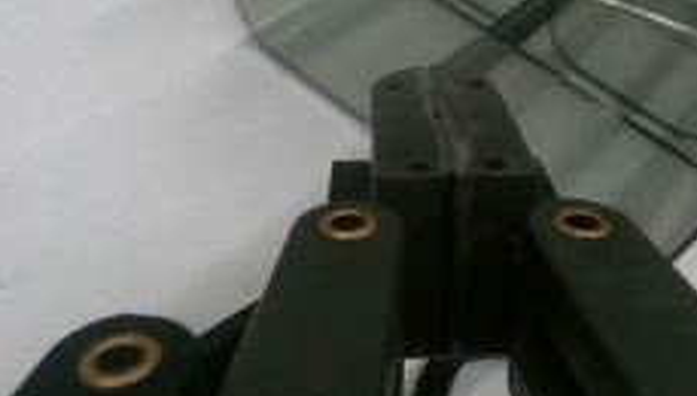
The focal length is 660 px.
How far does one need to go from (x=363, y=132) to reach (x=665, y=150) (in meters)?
0.073

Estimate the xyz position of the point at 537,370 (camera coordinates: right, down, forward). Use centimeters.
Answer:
(2.3, 2.1, 7.9)

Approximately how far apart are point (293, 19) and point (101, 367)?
10.9 cm

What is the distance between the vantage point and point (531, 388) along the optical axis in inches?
3.14

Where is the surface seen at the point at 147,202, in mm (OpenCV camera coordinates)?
(-42, 1, 142)

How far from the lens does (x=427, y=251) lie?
0.085 meters

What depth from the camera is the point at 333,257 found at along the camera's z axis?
0.073 metres

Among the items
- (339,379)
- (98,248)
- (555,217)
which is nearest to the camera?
(339,379)

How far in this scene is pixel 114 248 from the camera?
13.4 cm

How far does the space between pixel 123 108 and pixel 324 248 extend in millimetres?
98

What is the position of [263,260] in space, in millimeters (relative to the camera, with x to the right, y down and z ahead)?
(-17, 13, 137)

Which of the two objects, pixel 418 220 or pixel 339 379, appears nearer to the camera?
pixel 339 379

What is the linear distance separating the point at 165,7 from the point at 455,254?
0.126 metres

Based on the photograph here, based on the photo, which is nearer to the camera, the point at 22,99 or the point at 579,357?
the point at 579,357

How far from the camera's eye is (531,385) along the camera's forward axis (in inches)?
3.15

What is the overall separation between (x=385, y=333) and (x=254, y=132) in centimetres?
10.2

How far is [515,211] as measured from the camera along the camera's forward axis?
8.3 cm

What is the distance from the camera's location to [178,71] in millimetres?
164

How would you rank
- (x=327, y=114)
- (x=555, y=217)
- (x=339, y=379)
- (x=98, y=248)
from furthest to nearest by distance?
(x=327, y=114) → (x=98, y=248) → (x=555, y=217) → (x=339, y=379)

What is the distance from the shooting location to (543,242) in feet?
0.239

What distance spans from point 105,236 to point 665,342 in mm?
110

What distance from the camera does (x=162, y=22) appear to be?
174 millimetres

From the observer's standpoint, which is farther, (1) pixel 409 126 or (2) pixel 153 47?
(2) pixel 153 47
